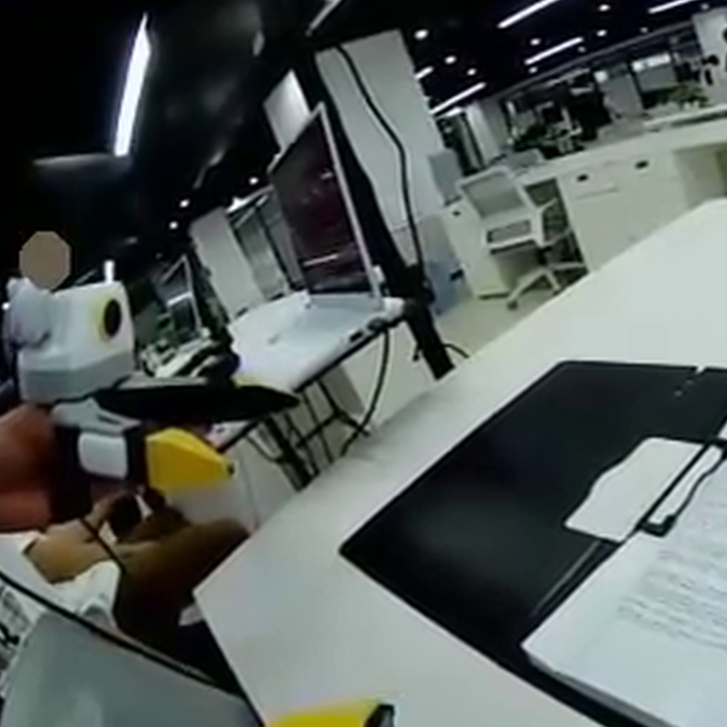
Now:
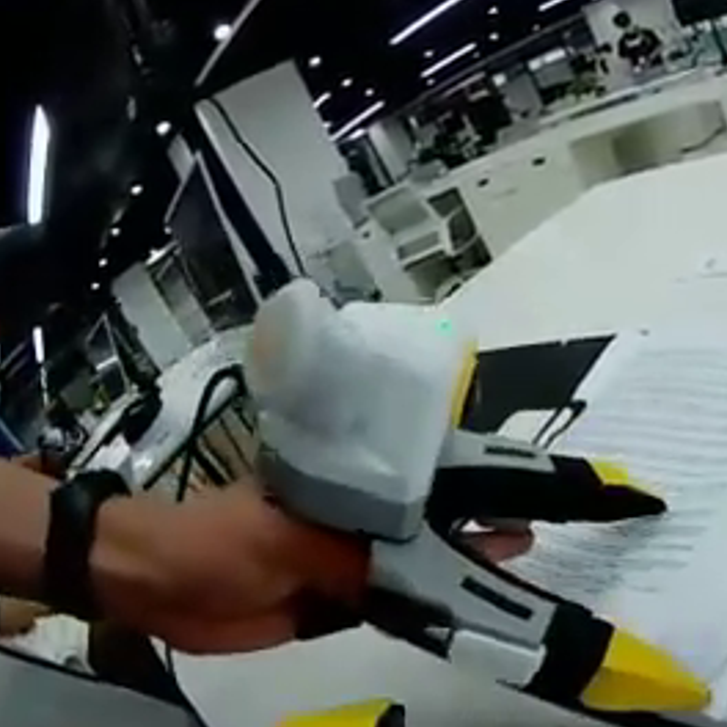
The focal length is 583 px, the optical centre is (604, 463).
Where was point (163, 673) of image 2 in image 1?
[221, 662]
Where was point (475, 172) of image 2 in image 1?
[574, 166]
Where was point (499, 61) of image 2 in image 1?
[603, 59]
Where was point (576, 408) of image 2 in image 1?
[725, 449]
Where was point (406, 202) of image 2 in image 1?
[501, 186]
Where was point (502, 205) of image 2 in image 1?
[600, 203]
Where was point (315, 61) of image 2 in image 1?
[421, 34]
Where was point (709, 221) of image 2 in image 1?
out of view
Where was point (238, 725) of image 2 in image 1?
out of view
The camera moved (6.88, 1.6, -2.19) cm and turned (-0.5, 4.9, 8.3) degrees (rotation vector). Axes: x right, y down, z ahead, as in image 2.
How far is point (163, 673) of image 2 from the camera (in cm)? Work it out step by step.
Match in image 1: (221, 662)
Lens distortion: too large to triangulate
Estimated depth ≈ 42.2 cm
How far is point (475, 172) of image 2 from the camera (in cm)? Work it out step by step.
Match in image 1: (574, 166)
Lens distortion: too large to triangulate
Estimated depth ≈ 272.2 cm
